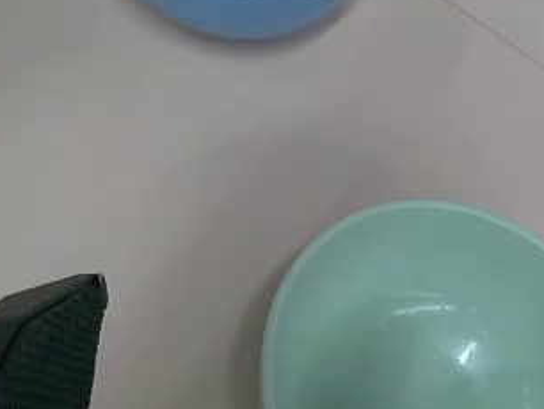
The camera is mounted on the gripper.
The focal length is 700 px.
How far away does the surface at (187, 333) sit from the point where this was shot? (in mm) around 244 mm
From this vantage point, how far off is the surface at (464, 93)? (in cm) around 34.8 cm
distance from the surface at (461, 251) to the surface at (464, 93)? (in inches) around 4.9 in
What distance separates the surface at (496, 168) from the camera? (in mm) around 325 mm
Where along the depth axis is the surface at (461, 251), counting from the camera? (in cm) around 25.2 cm
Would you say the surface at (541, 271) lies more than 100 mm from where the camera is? yes
